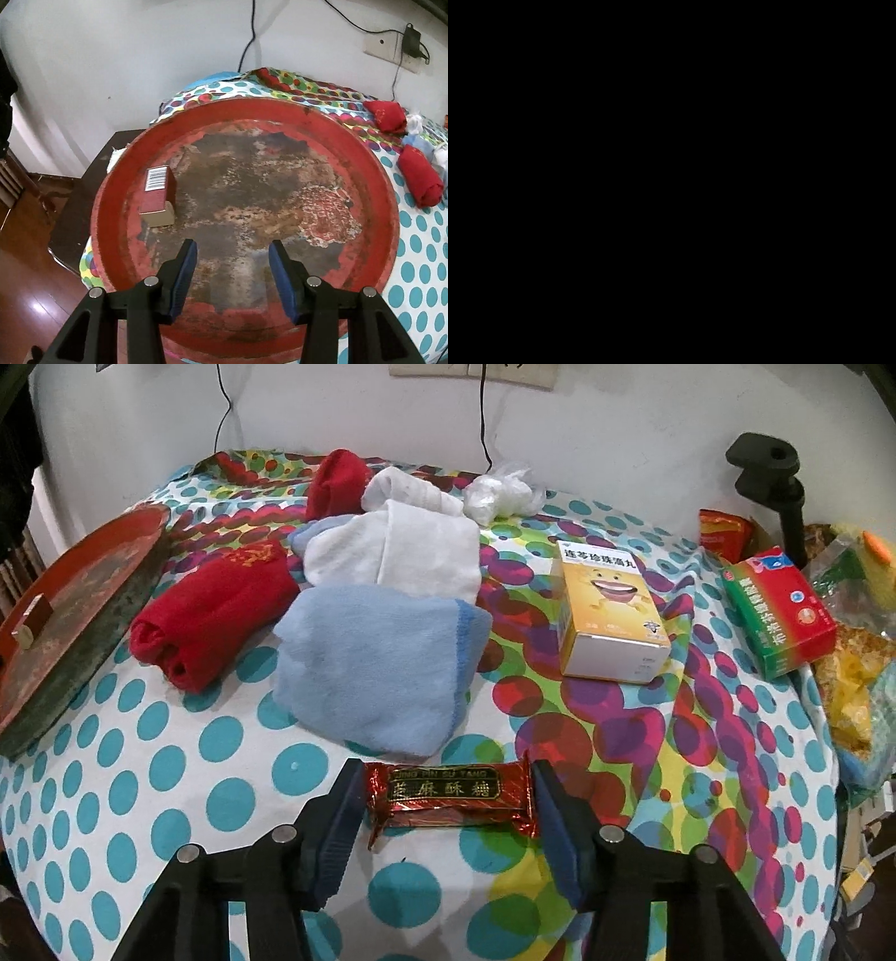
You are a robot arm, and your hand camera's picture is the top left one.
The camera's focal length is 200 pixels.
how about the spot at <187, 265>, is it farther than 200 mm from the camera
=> No.
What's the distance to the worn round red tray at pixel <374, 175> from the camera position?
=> 171 mm.
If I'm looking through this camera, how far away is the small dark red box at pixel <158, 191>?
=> 190 mm.
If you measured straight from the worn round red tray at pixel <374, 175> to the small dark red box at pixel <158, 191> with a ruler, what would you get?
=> 238 mm.
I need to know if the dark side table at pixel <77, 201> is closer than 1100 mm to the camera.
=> Yes.
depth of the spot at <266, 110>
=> 286 mm.
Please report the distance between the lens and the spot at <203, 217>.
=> 199 mm.
